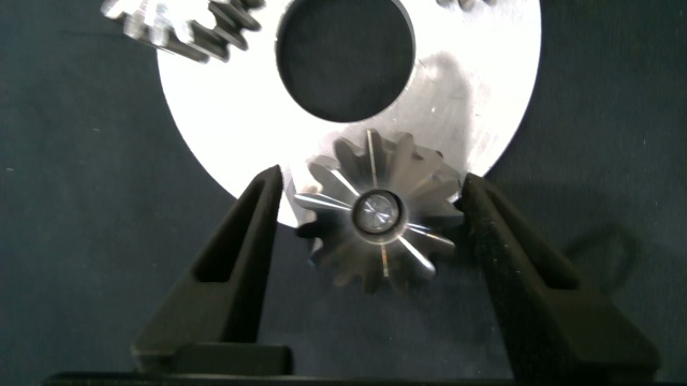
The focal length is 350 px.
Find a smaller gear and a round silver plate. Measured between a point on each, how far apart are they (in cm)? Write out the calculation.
Smaller gear: at (380, 204), depth ~ 10.5 cm
Round silver plate: at (249, 130), depth ~ 13.3 cm
Difference in the image plane ~ 5.4 cm
Depth difference = 13.3 - 10.5 = 2.8 cm
Distance = sqrt(difference in the image plane**2 + depth difference**2) = sqrt(5.4**2 + 2.8**2) = 6.1 cm
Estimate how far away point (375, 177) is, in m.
0.10
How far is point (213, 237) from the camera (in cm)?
8.8
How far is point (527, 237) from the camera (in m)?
0.09
